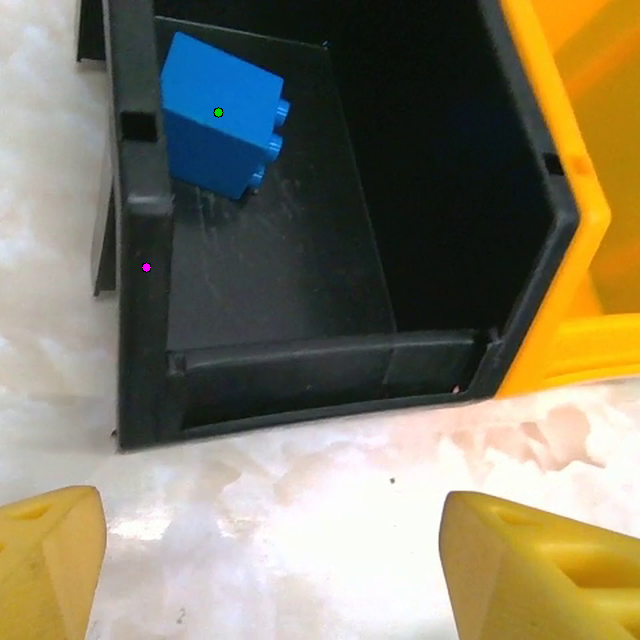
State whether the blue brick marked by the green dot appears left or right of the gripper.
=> Left
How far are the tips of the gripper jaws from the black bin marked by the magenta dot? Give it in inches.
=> Approximately 2.1 in
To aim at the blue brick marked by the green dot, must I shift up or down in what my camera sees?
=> Up
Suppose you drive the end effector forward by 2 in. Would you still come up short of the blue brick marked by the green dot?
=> Yes
